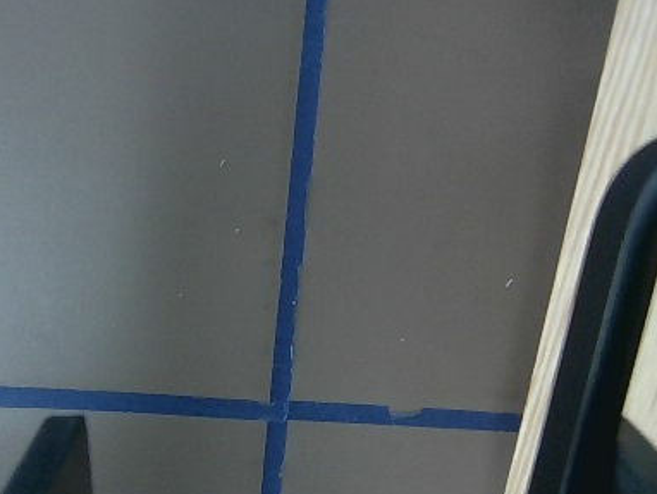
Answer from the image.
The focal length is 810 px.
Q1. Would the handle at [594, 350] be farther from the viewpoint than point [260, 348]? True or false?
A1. false

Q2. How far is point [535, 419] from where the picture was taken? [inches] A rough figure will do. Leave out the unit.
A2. 12

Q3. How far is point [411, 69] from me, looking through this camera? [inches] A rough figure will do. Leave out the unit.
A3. 15

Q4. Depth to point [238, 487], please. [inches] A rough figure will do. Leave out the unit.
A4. 15

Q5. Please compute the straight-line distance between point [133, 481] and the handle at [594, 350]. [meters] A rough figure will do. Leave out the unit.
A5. 0.31

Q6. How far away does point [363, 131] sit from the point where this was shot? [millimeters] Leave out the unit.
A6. 372

